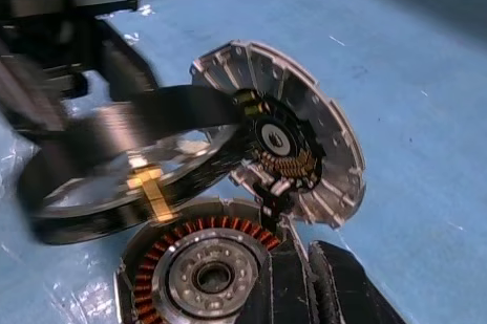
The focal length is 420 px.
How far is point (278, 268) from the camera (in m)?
0.08
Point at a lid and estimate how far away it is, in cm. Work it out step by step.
Location: (306, 156)
Edge pixels: (235, 41), (326, 223)
Span in the image = sqrt((326 - 235)^2 + (223 - 41)^2) = 203 px
Physical span: about 8.7 cm
Distance = focal length * physical span / span in the image = 420 * 8.7 / 203 = 18.0 cm
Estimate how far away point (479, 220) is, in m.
0.25
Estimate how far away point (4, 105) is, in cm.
14.6
